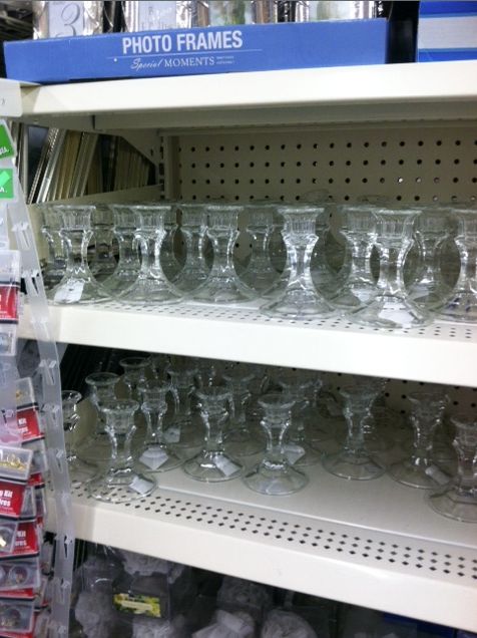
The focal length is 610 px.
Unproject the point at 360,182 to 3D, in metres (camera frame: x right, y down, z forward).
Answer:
(0.24, -0.27, 1.21)

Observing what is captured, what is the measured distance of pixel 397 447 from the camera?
113cm

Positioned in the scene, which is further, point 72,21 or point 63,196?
point 63,196

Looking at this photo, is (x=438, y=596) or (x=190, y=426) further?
(x=190, y=426)

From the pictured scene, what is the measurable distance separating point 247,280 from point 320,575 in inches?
19.5

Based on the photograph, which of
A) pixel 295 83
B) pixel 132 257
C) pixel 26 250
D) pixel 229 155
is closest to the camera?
pixel 295 83

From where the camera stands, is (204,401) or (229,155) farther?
(229,155)

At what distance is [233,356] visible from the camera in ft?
2.67

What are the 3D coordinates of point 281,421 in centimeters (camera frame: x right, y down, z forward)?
(7, 17, 99)

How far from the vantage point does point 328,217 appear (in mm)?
1038

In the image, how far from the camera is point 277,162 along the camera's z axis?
4.15 ft

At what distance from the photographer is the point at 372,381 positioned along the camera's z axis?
1097 mm

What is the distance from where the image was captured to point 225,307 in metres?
0.92

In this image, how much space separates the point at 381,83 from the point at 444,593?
627 millimetres

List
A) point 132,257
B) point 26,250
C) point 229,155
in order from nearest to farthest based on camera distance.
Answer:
point 26,250 → point 132,257 → point 229,155

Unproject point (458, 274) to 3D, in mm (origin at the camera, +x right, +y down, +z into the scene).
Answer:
(362, -73, 997)

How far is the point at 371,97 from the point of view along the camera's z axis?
0.70m

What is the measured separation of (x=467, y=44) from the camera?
72 cm

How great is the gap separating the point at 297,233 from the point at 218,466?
45 centimetres

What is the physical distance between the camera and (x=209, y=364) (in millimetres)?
1192

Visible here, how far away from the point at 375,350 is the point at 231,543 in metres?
0.36

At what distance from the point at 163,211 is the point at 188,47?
0.25m

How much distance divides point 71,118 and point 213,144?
1.06ft
